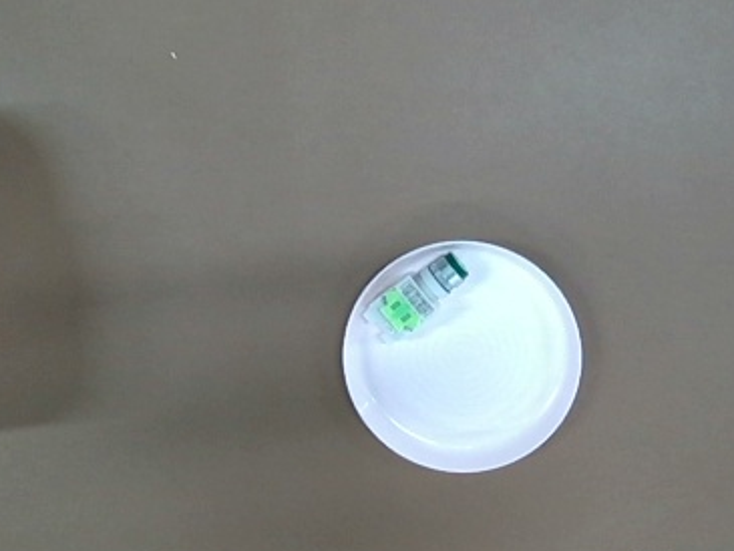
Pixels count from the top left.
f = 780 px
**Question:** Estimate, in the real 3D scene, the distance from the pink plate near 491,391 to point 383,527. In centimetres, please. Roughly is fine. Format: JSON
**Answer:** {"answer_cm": 15}

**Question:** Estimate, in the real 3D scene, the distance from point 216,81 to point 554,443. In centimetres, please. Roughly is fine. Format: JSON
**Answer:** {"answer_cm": 39}

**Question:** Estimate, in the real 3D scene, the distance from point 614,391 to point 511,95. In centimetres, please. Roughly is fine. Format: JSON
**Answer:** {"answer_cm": 24}

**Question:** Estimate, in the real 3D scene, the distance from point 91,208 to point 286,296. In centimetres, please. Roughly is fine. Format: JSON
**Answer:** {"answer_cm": 17}

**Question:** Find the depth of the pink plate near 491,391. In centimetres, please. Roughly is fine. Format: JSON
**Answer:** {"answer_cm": 61}

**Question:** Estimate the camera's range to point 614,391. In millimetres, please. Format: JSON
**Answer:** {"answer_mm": 600}

